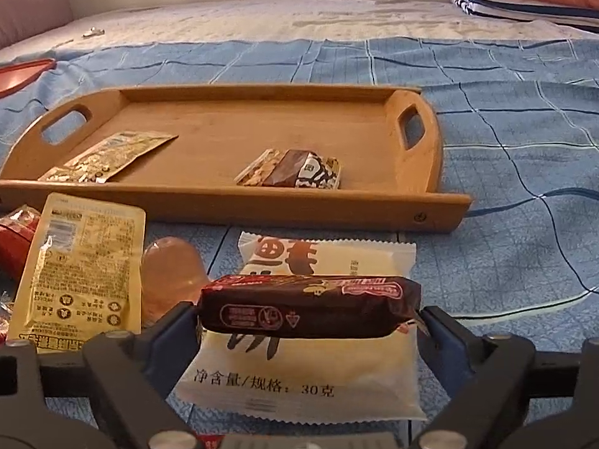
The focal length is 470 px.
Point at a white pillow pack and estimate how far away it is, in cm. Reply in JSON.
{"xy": [308, 361], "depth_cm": 16.5}
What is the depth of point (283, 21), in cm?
110.9
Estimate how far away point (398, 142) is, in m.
0.378
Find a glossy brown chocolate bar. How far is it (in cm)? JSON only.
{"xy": [308, 305], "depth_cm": 12.8}
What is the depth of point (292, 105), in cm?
48.0
